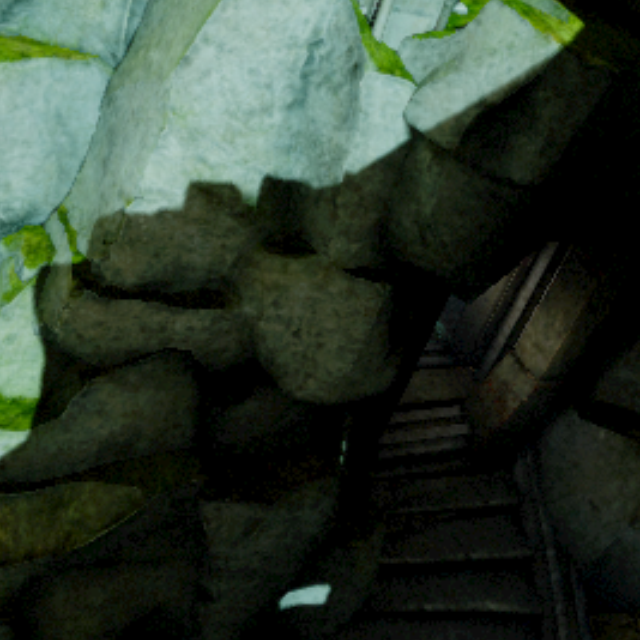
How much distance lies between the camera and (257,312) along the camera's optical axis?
6.72 meters

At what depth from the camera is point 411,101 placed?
566 centimetres

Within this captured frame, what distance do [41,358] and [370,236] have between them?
9.89ft

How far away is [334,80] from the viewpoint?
5783 mm

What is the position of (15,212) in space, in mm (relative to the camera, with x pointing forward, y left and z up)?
(6682, 2605, 970)

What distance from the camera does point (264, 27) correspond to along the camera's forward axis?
548 cm

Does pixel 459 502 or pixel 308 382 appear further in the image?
pixel 459 502

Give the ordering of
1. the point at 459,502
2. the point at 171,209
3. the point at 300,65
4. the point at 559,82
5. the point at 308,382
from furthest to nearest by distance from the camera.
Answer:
the point at 459,502 → the point at 308,382 → the point at 171,209 → the point at 300,65 → the point at 559,82

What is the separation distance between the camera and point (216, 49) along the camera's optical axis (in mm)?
5522

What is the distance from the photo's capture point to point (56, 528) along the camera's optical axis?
695 centimetres

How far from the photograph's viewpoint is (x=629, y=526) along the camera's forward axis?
33.1 ft

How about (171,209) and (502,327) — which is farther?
(502,327)

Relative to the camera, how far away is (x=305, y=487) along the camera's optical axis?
7.58m

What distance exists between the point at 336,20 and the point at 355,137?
0.89 metres

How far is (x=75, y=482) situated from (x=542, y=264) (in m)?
6.54

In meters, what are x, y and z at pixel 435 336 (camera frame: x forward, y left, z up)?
(12.40, -1.88, -0.20)

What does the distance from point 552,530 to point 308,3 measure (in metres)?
8.24

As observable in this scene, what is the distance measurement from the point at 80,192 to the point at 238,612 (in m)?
4.60

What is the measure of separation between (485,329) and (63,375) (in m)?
6.61

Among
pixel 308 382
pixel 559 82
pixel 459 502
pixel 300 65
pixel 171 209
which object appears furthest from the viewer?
pixel 459 502

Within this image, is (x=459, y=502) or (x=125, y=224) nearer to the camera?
(x=125, y=224)

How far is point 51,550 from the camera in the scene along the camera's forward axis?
6987 mm

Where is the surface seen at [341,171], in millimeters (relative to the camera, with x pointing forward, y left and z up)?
(6011, -181, 1212)
